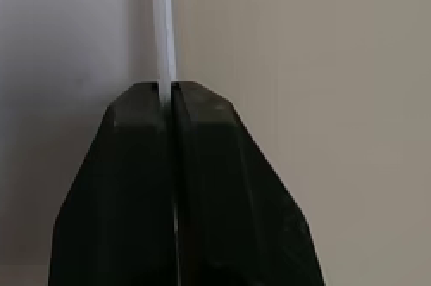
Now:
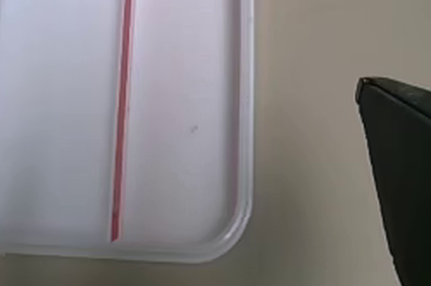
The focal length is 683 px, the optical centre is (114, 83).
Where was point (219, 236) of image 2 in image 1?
out of view
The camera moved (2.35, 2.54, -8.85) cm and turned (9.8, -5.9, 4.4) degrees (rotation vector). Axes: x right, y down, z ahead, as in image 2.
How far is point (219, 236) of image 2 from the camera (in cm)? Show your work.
Match in image 1: out of view, so can't triangulate
Depth by eye ~ 19.4 cm
